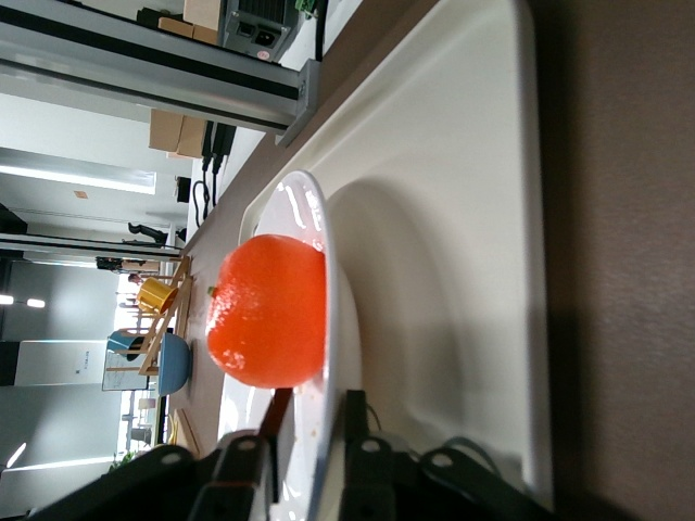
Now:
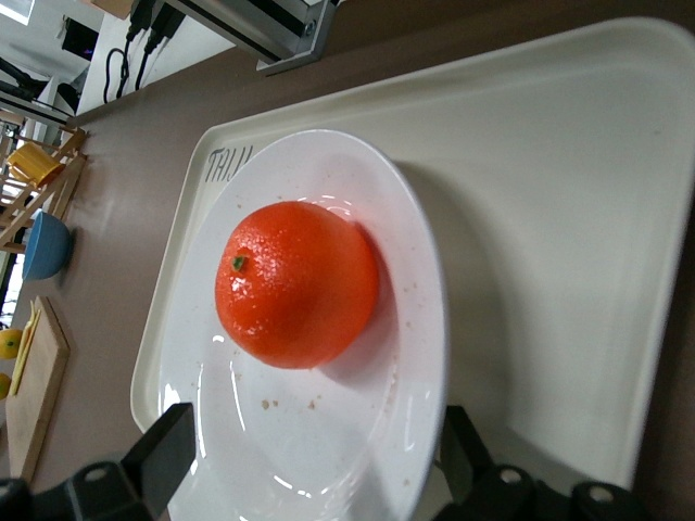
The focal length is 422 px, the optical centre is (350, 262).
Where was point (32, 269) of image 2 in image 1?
[163, 385]
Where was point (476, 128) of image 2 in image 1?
[439, 98]
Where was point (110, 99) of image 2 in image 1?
[200, 223]
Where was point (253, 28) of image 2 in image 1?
[254, 107]
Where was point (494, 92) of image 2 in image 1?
[445, 56]
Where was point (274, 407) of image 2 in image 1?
hidden
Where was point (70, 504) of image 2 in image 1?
on the gripper
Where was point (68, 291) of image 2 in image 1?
[194, 398]
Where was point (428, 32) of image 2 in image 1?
[385, 38]
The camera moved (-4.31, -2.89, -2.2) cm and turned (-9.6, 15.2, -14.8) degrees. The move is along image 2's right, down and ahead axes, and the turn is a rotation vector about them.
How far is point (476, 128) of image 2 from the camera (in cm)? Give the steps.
Match in image 1: (439, 98)
Lens distortion: small
With the camera's turn undone = (439, 98) rotated by (9.6, -15.2, 14.8) degrees = (379, 34)
Parallax in x = 379 - 476 = -97 px
Pixels from centre = 379 - 350 = 29 px
Depth = (focal length × move right - pixels from centre × move ahead) / parallax = (422 × (-4.31) - 29 × (-2.2)) / (-97) = (-1818.82 - (-63.8)) / (-97) = -1755.02 / (-97) = 18.1 cm
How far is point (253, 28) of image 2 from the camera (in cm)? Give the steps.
Match in image 1: (254, 107)
Lens distortion: small
With the camera's turn undone = (254, 107) rotated by (9.6, -15.2, 14.8) degrees = (175, -39)
Parallax in x = 175 - 253 = -78 px
Pixels from centre = 175 - 350 = -175 px
Depth = (focal length × move right - pixels from centre × move ahead) / parallax = (422 × (-4.31) - (-175) × (-2.2)) / (-78) = (-1818.82 - 385) / (-78) = -2203.82 / (-78) = 28.3 cm
